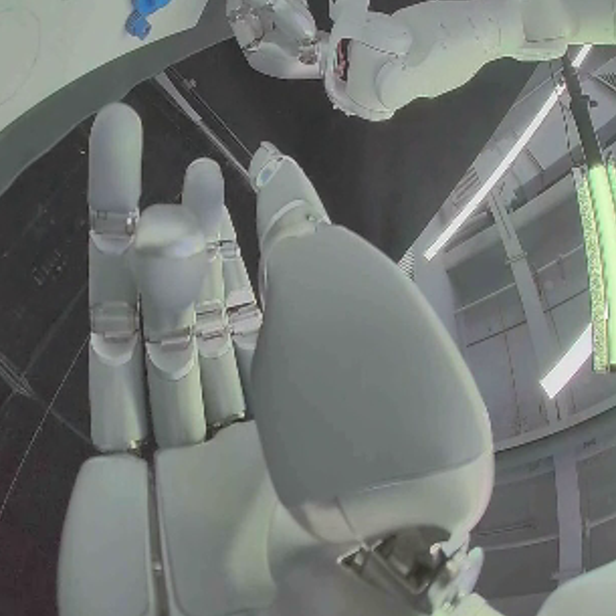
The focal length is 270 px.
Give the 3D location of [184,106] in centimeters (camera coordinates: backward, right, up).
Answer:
(-81.4, -45.5, 58.2)

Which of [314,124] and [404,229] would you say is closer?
[314,124]

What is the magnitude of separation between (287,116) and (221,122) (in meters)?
0.30

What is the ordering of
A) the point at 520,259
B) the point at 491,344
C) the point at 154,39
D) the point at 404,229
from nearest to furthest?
the point at 154,39
the point at 404,229
the point at 520,259
the point at 491,344

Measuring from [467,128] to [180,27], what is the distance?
4.559ft

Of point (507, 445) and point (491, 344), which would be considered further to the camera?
point (491, 344)

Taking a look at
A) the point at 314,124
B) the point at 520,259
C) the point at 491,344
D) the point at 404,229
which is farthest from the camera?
the point at 491,344

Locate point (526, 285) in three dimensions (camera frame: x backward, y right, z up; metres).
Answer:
(-1.900, 1.856, 0.081)

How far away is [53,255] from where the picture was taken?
20.00 inches

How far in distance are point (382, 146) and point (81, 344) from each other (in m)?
1.33

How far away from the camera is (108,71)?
0.648 feet

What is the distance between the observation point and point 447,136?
3.782 ft

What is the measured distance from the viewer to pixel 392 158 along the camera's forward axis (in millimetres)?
1216

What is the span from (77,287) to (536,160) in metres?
4.06

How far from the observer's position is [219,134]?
36.51 inches

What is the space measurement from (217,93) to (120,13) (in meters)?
0.93

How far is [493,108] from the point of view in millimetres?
1064

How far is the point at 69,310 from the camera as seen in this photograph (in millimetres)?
541

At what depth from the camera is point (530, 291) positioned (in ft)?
6.11

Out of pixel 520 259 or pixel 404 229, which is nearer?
pixel 404 229

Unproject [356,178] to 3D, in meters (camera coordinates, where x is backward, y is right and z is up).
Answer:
(-1.269, 0.245, 0.507)

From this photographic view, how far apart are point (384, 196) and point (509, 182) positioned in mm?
2488

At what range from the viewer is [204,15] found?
11.67 inches
